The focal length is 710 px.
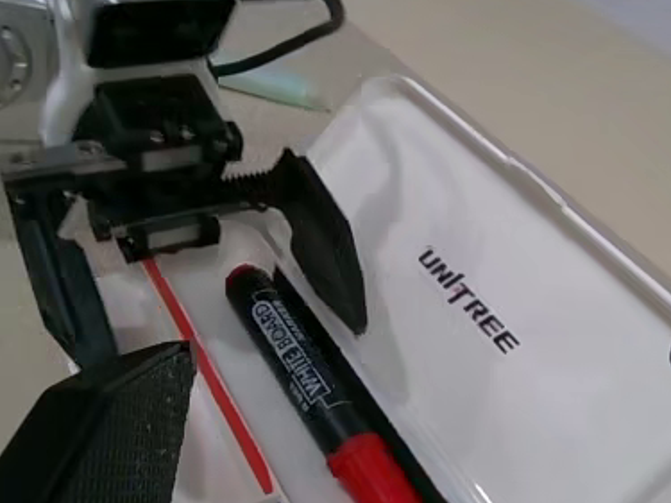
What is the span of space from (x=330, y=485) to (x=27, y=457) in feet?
0.603

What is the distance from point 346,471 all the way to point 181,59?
142mm

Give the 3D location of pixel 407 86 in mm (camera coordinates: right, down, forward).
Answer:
(29, -67, 294)

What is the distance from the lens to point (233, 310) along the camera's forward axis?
0.939 feet

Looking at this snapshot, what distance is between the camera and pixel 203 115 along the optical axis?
23.0 centimetres

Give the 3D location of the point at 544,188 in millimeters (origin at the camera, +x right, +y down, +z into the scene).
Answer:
(72, -21, 243)

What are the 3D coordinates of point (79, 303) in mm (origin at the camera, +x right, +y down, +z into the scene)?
(-71, 15, 200)

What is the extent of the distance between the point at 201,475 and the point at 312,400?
0.045 m

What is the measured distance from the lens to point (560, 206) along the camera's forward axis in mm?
239

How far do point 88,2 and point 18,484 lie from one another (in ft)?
0.546

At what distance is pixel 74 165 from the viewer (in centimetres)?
22.0

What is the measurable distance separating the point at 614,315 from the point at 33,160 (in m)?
0.185

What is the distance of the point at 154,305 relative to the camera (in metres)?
0.280

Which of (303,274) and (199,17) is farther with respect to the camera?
(303,274)

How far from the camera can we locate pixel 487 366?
23.5 cm

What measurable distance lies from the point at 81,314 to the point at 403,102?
0.515ft

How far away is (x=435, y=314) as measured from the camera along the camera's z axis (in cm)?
25.4

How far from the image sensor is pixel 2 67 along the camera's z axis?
0.907 feet

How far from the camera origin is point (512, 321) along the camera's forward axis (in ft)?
0.776
